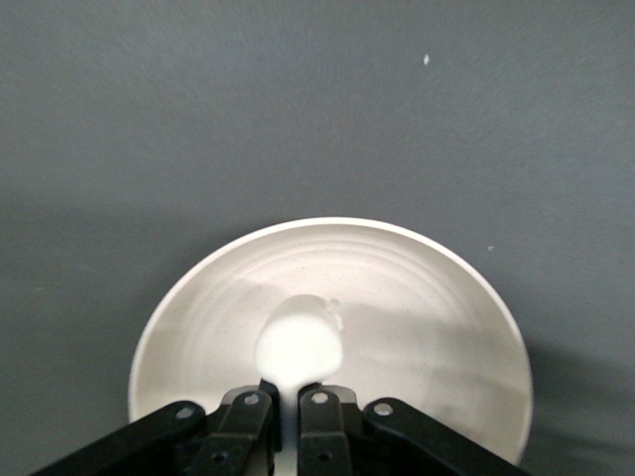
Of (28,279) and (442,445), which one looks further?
(28,279)

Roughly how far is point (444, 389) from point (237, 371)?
0.116 meters

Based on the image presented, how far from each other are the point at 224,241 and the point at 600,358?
22.2 cm

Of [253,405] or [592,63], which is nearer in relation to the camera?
[253,405]

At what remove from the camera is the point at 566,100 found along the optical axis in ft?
0.629

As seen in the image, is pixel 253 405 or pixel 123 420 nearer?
pixel 253 405

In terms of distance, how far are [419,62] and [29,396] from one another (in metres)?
0.282

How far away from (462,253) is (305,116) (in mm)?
110

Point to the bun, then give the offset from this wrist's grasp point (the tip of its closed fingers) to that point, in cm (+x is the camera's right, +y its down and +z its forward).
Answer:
[298, 349], offset (0.3, -2.6, -3.4)

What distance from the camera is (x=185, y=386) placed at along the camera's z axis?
0.665 ft

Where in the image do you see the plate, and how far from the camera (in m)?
(417, 288), 0.203 m

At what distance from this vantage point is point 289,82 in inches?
7.47

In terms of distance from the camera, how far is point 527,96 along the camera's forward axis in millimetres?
191

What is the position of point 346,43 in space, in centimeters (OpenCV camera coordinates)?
(1.3, -9.7, 18.6)

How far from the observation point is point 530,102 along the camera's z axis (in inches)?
7.56

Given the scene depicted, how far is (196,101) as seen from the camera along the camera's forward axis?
191 mm

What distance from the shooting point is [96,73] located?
7.40 inches

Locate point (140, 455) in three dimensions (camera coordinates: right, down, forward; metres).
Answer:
(-0.045, 0.054, 0.096)

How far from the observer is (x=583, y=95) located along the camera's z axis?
0.191 m
